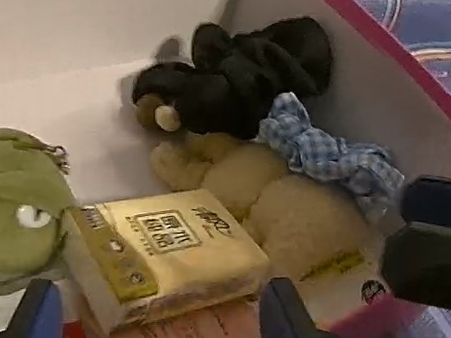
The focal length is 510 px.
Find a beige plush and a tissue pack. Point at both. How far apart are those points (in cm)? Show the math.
Beige plush: at (281, 191), depth: about 22.7 cm
Tissue pack: at (167, 253), depth: about 19.3 cm
Gap across the image: about 5.7 cm
Depth gap = 22.7 - 19.3 = 3.4 cm
Total distance = sqrt(gap across the image^2 + depth gap^2) = sqrt(5.7^2 + 3.4^2) = 6.6 cm
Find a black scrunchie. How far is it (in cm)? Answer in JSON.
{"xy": [241, 76], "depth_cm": 25.2}
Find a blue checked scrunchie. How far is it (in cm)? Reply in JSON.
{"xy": [331, 159], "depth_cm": 22.2}
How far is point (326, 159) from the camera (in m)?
0.22
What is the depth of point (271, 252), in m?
0.22
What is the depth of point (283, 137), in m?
0.23
